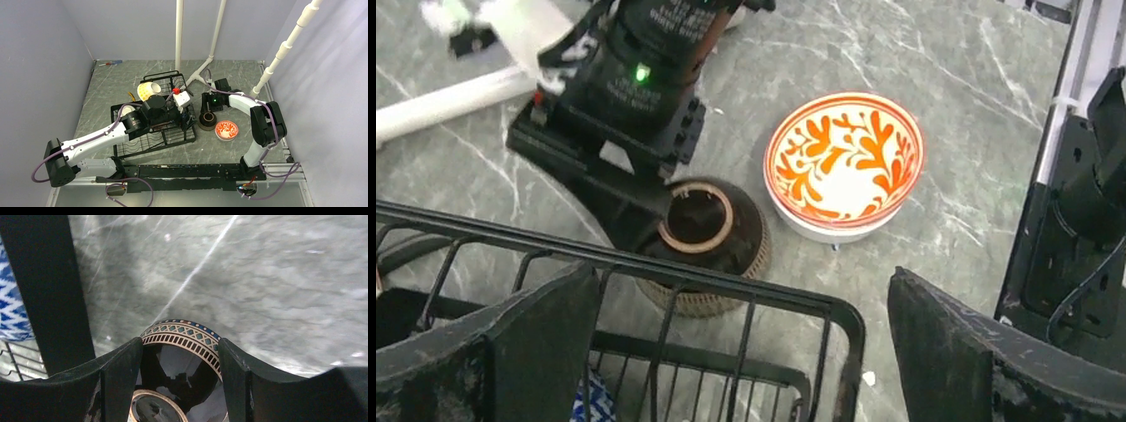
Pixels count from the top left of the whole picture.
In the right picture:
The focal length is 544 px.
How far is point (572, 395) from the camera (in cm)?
12.8
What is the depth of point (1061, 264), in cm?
42.6
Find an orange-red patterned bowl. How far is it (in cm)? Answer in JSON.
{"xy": [845, 158], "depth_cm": 44.2}
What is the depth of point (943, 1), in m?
0.571
